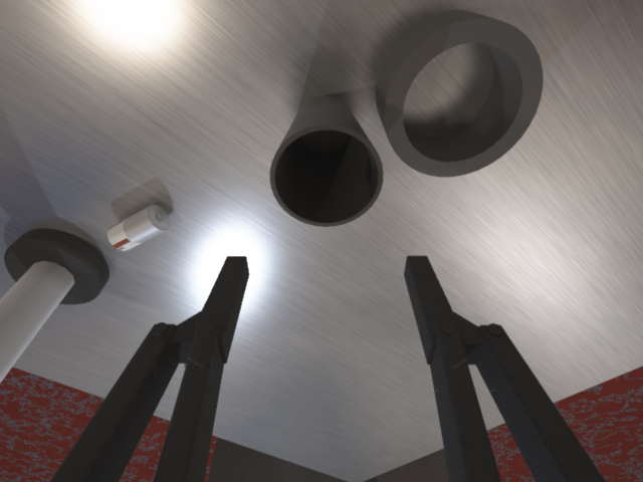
Is the gripper's aim off the cup seen at <326, 166> by no more than 3.9 centimetres?
yes
Looking at this frame, how far are the fingertips from the spot at pixel <266, 154>, in cm?
17.9 centimetres
Fingertips to the battery seen at <139, 228>, what's the distance, in cm?
23.4 centimetres
